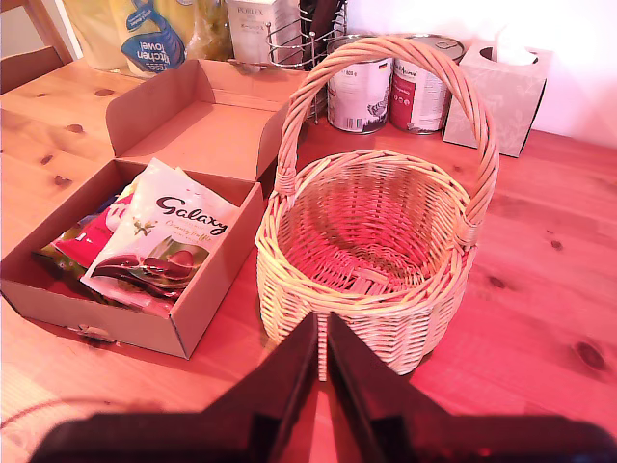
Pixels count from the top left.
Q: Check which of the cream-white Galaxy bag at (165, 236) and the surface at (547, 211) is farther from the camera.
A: The surface at (547, 211).
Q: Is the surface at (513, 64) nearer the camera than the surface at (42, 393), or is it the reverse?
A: The surface at (42, 393).
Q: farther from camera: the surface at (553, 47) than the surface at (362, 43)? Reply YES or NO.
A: YES.
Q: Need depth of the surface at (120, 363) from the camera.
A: 40.9 centimeters.
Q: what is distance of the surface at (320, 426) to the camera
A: 36.4 centimeters.
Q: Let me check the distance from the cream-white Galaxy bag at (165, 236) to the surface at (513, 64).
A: 49.2 centimeters.
